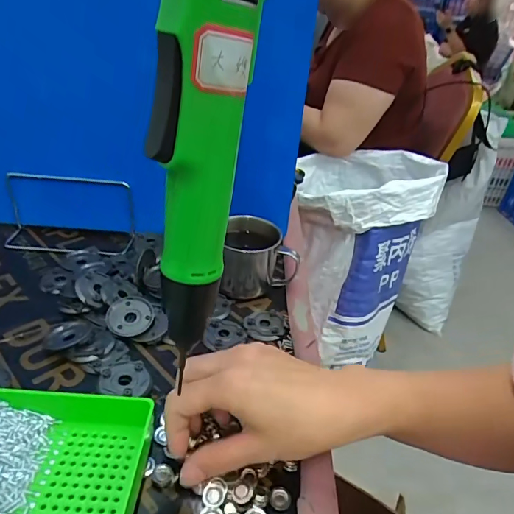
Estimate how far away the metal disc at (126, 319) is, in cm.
39.6
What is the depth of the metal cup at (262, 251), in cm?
45.8
